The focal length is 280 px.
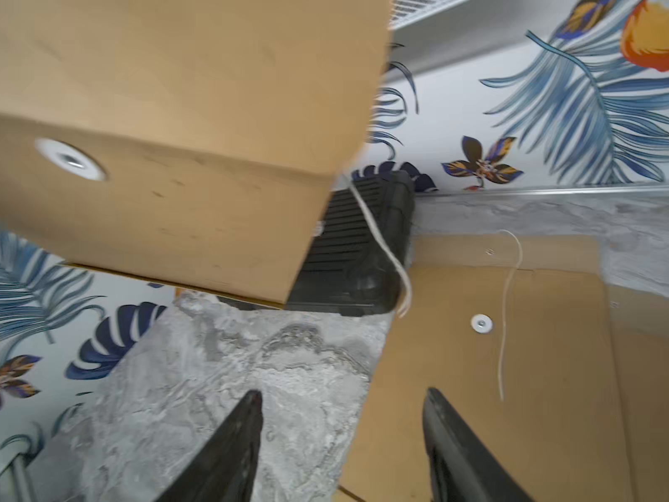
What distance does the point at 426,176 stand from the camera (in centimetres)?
59.9

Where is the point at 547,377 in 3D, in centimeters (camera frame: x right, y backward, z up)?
(22.6, -29.2, -12.5)

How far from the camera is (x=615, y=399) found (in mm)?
259

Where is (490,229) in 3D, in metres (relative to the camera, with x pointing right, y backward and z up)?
(0.260, -0.459, 0.033)

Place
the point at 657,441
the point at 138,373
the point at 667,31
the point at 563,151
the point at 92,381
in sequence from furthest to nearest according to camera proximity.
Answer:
the point at 92,381 → the point at 138,373 → the point at 563,151 → the point at 667,31 → the point at 657,441

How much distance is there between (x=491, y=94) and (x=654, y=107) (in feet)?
0.654

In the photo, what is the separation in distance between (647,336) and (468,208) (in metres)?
0.289

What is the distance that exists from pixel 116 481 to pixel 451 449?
58.6 cm

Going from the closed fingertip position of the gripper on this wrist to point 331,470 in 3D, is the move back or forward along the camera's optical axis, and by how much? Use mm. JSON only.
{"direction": "forward", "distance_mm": 231}

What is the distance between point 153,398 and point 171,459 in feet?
0.448

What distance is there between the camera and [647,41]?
12.41 inches

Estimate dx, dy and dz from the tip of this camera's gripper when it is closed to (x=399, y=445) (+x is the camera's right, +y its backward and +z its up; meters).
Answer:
(0.068, -0.214, -0.151)

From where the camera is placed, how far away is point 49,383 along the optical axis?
60.2 centimetres

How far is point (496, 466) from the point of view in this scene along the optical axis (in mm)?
62

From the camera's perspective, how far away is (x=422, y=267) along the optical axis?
46.1 centimetres

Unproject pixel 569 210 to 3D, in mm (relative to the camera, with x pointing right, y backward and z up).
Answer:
(363, -419, 59)

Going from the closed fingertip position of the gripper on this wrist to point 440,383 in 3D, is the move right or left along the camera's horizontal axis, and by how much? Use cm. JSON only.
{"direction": "right", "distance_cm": 12.4}

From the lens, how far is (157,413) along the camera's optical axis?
497 millimetres

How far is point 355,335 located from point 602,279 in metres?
0.327

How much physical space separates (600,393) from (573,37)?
0.394 metres

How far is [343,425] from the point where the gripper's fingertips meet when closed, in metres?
0.300

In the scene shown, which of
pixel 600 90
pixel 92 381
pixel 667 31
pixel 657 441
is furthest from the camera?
pixel 92 381

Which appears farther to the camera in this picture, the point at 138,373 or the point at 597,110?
the point at 138,373

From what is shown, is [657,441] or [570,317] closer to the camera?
[657,441]

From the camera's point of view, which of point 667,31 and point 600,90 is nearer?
point 667,31

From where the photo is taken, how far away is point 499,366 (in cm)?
31.8

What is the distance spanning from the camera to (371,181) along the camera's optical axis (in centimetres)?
55.8
